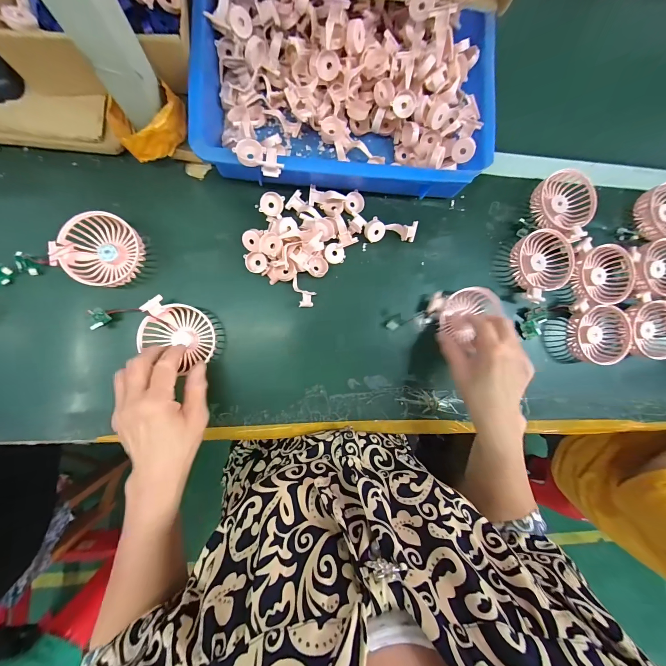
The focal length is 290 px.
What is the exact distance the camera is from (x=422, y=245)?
16.72 inches

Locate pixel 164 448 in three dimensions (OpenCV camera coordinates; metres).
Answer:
(-0.164, 0.113, 0.282)

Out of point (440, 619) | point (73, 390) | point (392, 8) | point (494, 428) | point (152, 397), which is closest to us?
point (440, 619)

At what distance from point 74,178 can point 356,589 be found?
0.546 metres

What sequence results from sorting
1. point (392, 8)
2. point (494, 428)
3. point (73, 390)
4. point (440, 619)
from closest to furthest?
1. point (440, 619)
2. point (494, 428)
3. point (392, 8)
4. point (73, 390)

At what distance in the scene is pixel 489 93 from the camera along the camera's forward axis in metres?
0.372

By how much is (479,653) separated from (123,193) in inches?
22.33

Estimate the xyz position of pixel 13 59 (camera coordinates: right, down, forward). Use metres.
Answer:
(-0.345, -0.295, 0.312)

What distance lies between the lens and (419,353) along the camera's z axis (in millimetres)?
427

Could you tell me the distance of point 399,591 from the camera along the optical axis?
0.636 ft

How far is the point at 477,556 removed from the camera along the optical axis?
0.238m

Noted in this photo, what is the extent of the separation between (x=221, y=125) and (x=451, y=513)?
1.747ft

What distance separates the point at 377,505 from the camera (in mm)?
255

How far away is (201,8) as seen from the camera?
1.081ft

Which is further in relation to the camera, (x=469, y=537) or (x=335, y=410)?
(x=335, y=410)

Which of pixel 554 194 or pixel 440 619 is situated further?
pixel 554 194

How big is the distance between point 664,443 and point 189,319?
2.750 feet

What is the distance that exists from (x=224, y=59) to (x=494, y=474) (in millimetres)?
612

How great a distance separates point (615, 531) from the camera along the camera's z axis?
0.587m

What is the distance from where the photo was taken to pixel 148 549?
0.285 metres

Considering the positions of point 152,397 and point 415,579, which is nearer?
point 415,579

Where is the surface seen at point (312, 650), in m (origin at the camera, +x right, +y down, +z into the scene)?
(-0.012, 0.187, 0.170)

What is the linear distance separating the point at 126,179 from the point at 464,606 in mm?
566
